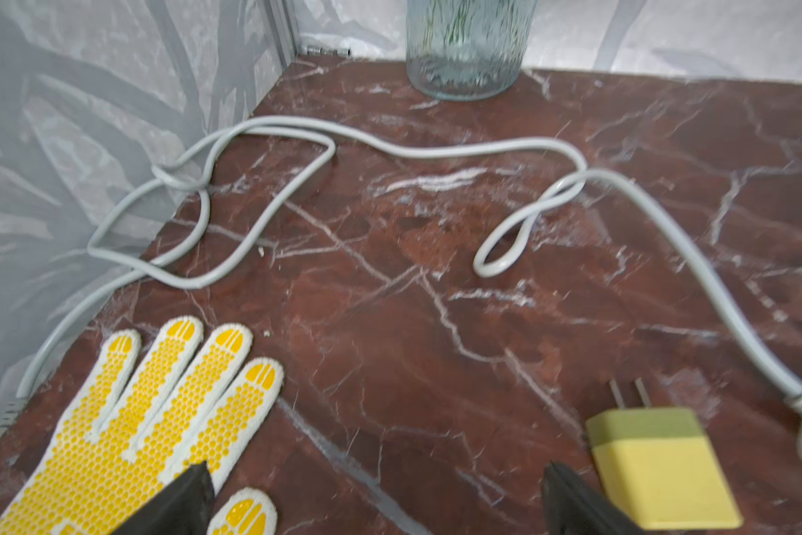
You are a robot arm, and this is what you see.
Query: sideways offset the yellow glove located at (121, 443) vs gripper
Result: left: 14.4 cm
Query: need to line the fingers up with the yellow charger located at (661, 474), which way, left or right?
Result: right
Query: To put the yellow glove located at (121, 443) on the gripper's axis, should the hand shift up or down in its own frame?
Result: down
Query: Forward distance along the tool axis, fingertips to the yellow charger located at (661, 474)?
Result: 3.2 cm
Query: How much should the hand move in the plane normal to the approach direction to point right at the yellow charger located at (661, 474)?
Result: right: 12.4 cm; down: 4.2 cm
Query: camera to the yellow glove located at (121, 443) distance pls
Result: 18.6 cm
